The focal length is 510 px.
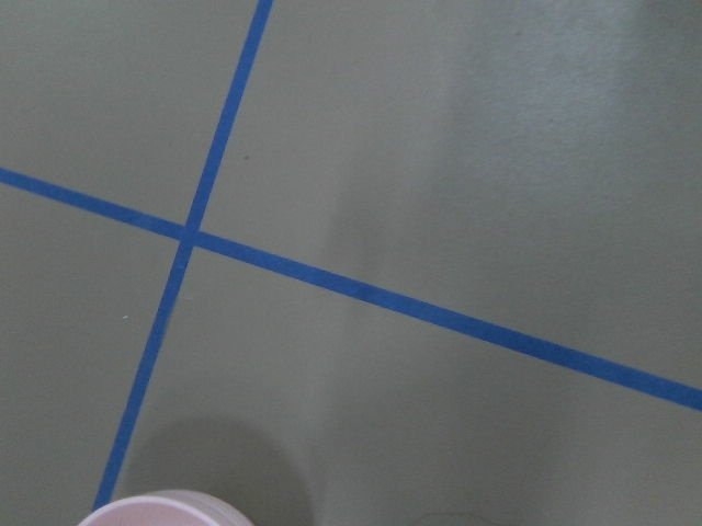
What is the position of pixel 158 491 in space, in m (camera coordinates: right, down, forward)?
(-0.108, 0.130, 0.284)

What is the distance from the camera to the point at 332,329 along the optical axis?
27.1 cm

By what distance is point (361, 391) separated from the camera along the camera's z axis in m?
0.27

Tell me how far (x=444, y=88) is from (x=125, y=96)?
0.630 ft

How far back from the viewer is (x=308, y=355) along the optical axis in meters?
0.27

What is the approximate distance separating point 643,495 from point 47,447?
0.33 metres

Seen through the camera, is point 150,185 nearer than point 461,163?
No

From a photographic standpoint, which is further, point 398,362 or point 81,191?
point 81,191

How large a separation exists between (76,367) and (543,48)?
320mm

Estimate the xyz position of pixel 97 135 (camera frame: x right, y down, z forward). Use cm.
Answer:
(-15.7, -7.8, 31.3)

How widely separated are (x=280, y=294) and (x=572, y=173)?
0.537 feet

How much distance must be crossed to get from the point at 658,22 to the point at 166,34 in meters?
0.27

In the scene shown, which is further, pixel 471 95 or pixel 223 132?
pixel 223 132

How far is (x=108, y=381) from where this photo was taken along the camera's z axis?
0.30 metres

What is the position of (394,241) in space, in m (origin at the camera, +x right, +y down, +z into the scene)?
(0.023, -0.010, 0.267)

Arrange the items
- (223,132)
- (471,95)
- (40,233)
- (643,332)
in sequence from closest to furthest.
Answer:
1. (643,332)
2. (471,95)
3. (223,132)
4. (40,233)

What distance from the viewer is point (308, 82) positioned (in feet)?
0.93

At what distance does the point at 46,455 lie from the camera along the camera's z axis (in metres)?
0.31

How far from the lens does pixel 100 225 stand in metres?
0.31

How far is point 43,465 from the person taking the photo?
0.31 metres

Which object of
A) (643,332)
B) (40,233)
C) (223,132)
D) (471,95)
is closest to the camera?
(643,332)

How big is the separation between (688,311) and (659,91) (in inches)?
4.19

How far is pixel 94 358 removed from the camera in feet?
1.00
